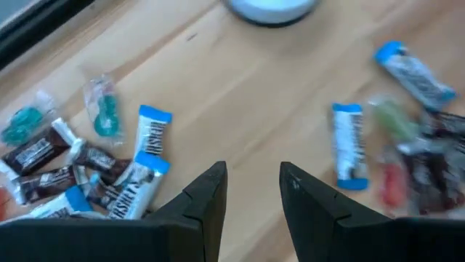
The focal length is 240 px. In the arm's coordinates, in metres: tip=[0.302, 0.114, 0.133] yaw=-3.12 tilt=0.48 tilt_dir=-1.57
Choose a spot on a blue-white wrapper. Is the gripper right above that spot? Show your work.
Blue-white wrapper: pixel (431, 92)
Going straight down, the gripper lands at: (243, 169)
Gap right in the image ~ 0.208 m
Gap up in the image ~ 0.082 m
Image right, in the arm's axes = (cos(yaw), sin(yaw)) = (cos(-3.12), sin(-3.12)) = (-1.000, -0.022)
Image up, in the arm's axes = (-sin(yaw), cos(yaw)) = (0.022, -1.000)
Move = gap right * image right + gap up * image up = 0.208 * (-1.000, -0.022) + 0.082 * (0.022, -1.000) = (-0.206, -0.087) m
Goal = tip + move = (0.302, 0.114) + (-0.206, -0.087) = (0.096, 0.027) m
Distance to move = sqrt((-0.206)**2 + (-0.087)**2) = 0.224 m
Lined up (within 0.02 m)? 0.224 >= 0.02, so no
